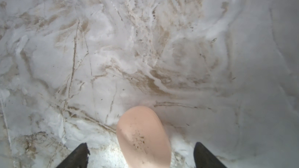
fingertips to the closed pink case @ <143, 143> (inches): 0.4
